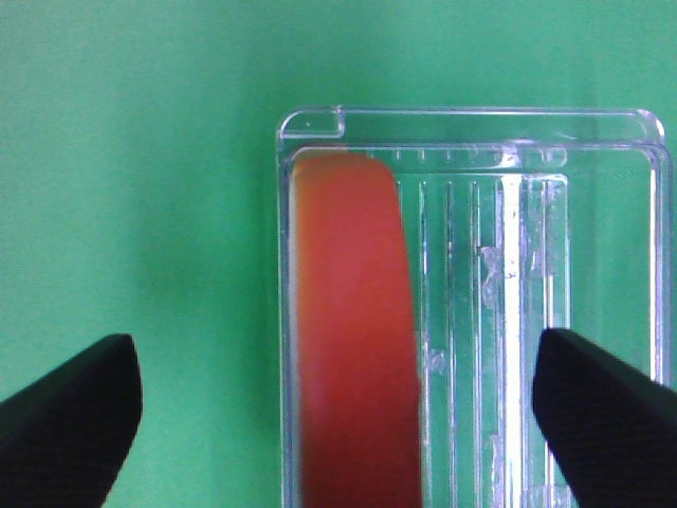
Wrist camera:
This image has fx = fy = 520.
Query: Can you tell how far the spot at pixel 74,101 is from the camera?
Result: 19.8 cm
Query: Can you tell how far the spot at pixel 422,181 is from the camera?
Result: 21.8 cm
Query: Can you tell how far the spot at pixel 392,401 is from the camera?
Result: 8.2 cm
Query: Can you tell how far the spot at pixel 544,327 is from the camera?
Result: 22.6 cm
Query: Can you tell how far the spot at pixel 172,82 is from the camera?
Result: 20.3 cm
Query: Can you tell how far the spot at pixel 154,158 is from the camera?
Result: 20.3 cm
